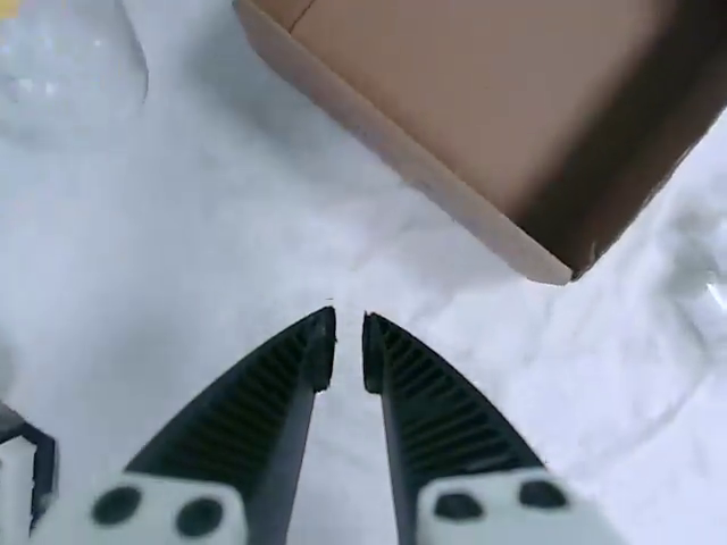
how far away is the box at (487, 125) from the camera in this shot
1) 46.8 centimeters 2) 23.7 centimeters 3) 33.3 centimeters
2)
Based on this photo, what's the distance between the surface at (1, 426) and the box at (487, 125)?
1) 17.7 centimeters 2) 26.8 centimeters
2)
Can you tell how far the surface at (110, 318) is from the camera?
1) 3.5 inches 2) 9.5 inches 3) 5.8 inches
2)
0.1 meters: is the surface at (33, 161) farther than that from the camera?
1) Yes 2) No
1)
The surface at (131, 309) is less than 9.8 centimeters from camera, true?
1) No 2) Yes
1)
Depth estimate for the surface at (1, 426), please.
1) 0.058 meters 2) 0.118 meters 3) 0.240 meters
3)
